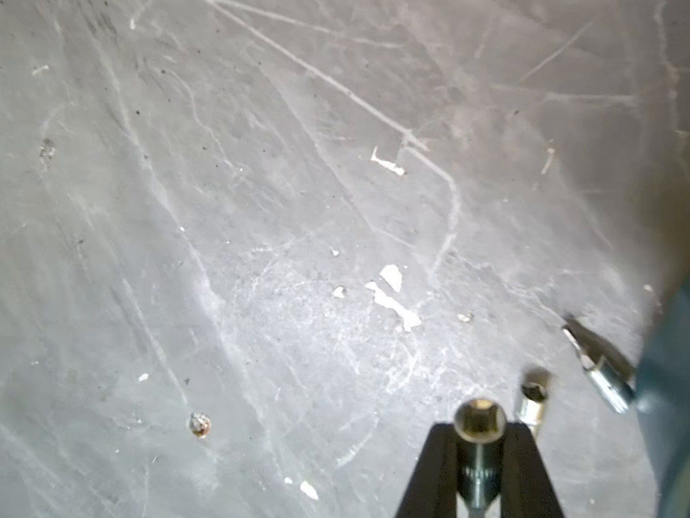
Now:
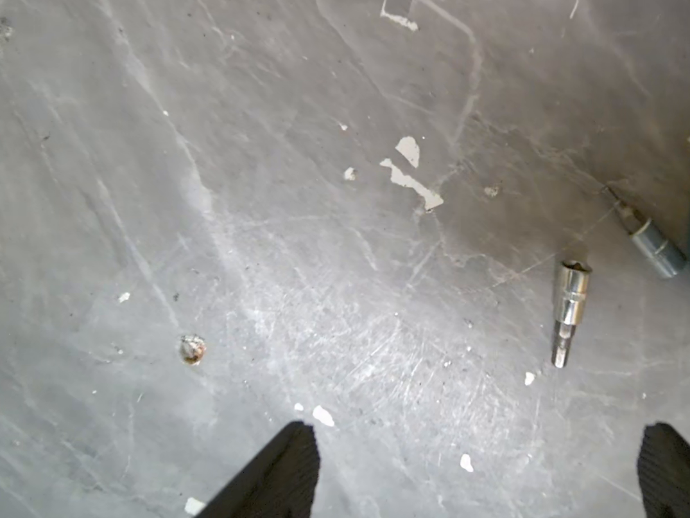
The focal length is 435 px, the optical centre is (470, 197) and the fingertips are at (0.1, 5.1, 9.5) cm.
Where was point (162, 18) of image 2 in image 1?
[181, 149]
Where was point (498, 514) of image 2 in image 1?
out of view
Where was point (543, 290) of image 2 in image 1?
[506, 405]
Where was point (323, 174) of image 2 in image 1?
[316, 291]
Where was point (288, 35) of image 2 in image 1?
[289, 171]
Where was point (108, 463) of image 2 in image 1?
[126, 509]
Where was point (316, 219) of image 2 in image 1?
[308, 327]
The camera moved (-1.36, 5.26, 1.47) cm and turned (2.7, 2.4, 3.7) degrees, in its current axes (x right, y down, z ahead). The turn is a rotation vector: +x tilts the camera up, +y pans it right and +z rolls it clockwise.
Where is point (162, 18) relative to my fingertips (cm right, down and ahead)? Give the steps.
Same point in image 1: (181, 149)
Lens distortion: small
Without the rotation = (181, 149) rotated by (-2.7, -2.4, -3.7) degrees = (153, 188)
Parallax in y = 188 - 18 = 170 px
Pixels from centre = 188 - 197 = -9 px
Depth = (focal length * move down - pixels from centre * move ahead) / parallax = (435 * 5.26 - (-9) * 1.47) / 170 = (2288.1 - (-13.23)) / 170 = 2301.33 / 170 = 13.5 cm
Right of the camera: about -9.6 cm
Down from the camera: about -5.2 cm
Offset = (right, down, depth) - fingertips = (-9.6, -5.2, 13.5) - (0.1, 5.1, 9.5) = (-9.7, -10.3, 4.0) cm
Is that point where the fingertips would close? no
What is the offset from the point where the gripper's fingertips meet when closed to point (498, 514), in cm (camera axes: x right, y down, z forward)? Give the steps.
Same point in image 1: out of view, so can't triangulate
Depth: about 16.4 cm
Right of the camera: about 1.0 cm
Down from the camera: about 11.2 cm
Offset = (right, down, depth) - fingertips = (1.0, 11.2, 16.4) - (0.1, 5.1, 9.5) = (0.9, 6.1, 6.9) cm
Is that point where the fingertips would close? no
